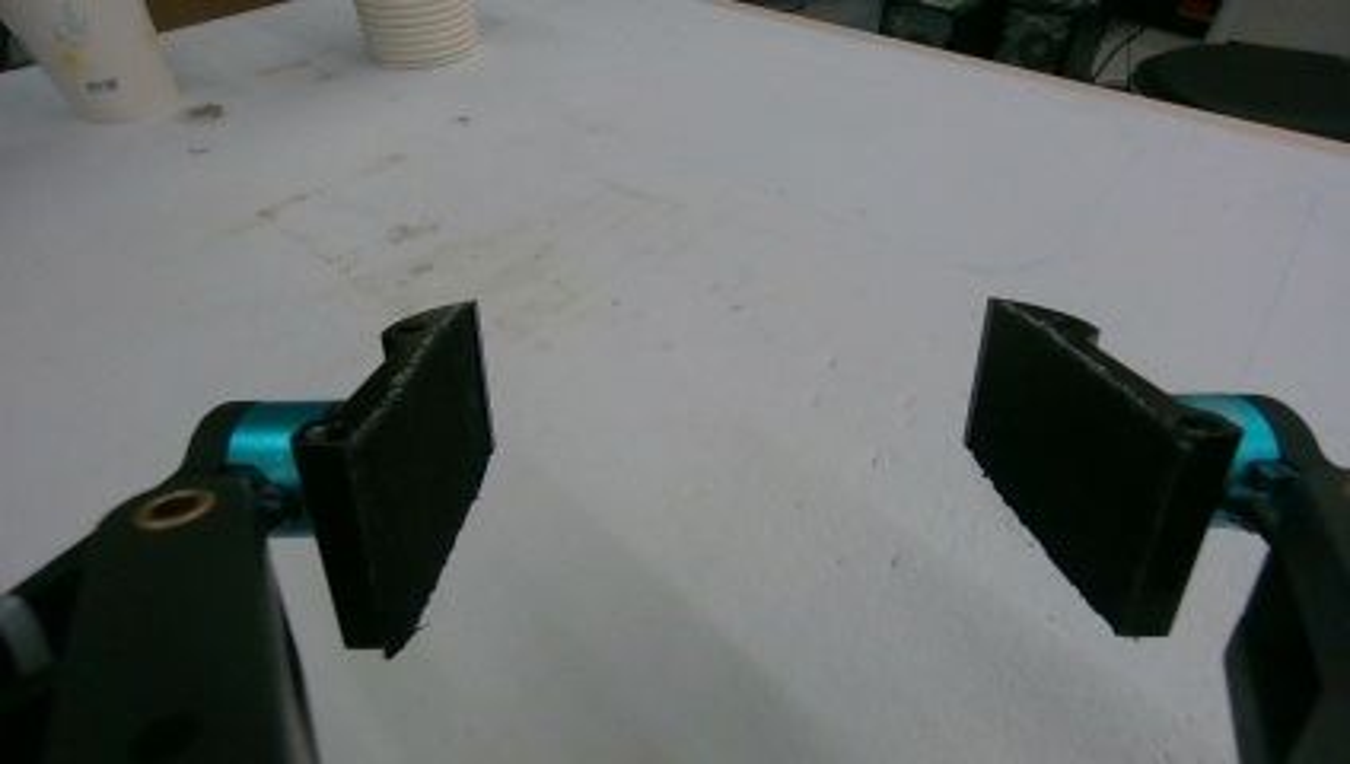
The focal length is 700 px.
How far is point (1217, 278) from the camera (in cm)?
25.9
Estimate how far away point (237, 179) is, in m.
0.337
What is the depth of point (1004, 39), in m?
1.505
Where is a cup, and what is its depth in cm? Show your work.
Pixel: (418, 33)
Endpoints: (364, 33), (476, 33)
Apparent size = 476 - 364 = 112 px
Physical size ~ 6.8 cm
Depth = focal length * physical size / apparent size = 700 * 6.8 / 112 = 42.5 cm
